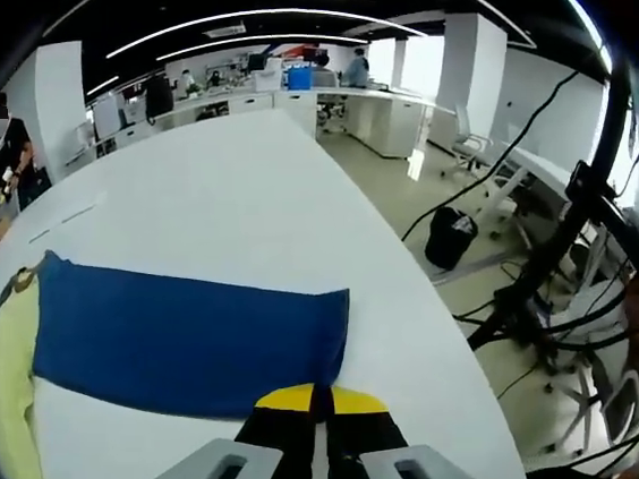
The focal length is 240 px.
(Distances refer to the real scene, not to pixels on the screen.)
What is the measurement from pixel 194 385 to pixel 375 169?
7.954ft

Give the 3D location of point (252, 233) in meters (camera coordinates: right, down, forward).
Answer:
(-0.070, -0.007, 0.245)

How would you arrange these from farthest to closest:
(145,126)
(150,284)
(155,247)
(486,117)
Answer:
(486,117)
(145,126)
(155,247)
(150,284)

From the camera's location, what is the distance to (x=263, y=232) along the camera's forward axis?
247 mm

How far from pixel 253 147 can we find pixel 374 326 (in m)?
0.449

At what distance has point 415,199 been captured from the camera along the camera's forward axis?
188.1cm

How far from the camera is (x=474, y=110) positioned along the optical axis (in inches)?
107.38

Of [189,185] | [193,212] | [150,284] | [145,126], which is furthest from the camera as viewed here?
[145,126]

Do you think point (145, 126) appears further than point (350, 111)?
No

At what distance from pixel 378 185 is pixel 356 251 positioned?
192.6 cm

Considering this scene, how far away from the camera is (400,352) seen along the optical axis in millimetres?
148

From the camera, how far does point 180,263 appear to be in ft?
0.690

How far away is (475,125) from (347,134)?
2.074 m

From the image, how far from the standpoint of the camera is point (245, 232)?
247mm

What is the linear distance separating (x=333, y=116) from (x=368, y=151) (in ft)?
3.779

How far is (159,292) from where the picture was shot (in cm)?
17.6

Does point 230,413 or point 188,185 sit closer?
point 230,413

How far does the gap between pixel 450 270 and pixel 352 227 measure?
1248 millimetres

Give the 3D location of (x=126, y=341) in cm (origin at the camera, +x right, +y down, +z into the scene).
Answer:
(-15.8, 7.5, 13.4)

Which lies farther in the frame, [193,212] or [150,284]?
[193,212]

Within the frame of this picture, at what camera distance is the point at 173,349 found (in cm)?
13.7

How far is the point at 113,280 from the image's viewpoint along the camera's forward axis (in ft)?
0.604

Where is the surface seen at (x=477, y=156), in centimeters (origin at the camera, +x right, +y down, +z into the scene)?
(176.1, -100.5, 218.0)
